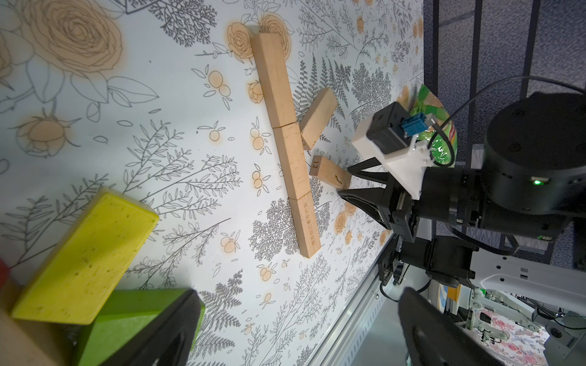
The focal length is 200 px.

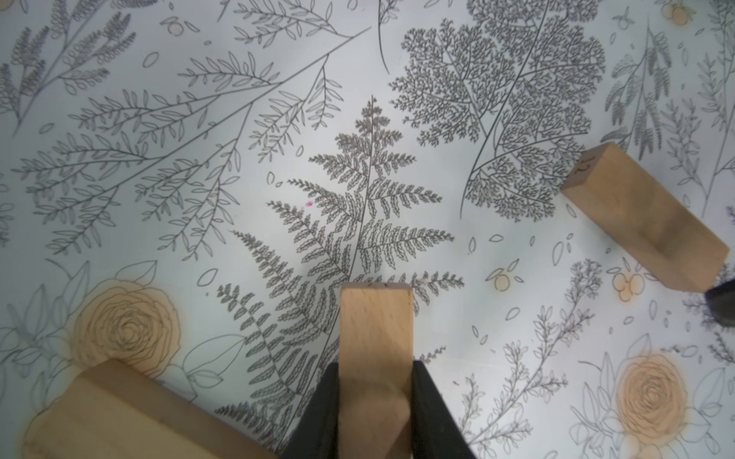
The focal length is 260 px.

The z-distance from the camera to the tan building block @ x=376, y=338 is 9 cm.
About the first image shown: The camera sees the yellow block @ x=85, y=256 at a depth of 10 cm.
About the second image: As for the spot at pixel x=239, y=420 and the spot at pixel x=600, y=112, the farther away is the spot at pixel x=600, y=112.
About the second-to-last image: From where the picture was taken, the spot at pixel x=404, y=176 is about 20 cm away.
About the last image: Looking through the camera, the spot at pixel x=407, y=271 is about 12 cm away.
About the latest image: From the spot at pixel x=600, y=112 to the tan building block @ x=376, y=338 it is 15 cm.
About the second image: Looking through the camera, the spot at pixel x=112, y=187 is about 10 cm away.
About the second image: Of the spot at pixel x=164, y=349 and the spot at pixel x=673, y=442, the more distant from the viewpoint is the spot at pixel x=673, y=442.
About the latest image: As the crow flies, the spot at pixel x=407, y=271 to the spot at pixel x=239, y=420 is 9 cm.
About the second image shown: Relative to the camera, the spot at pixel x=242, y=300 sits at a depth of 11 cm.
